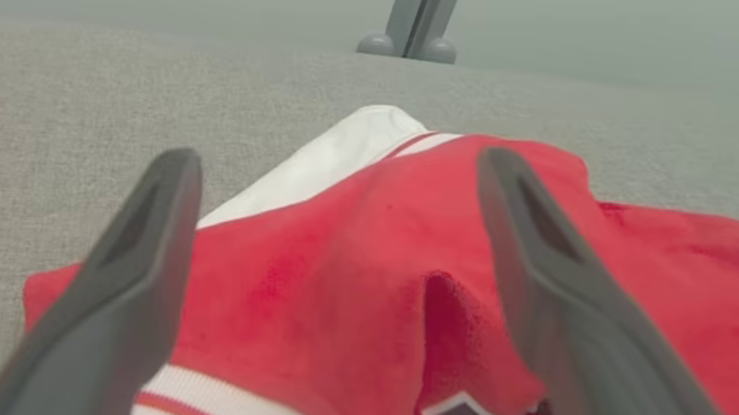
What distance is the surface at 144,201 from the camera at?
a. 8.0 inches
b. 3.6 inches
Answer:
b
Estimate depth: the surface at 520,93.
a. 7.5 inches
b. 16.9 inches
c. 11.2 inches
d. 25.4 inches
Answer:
b
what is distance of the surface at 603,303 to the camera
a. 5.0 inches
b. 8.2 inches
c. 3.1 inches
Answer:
c
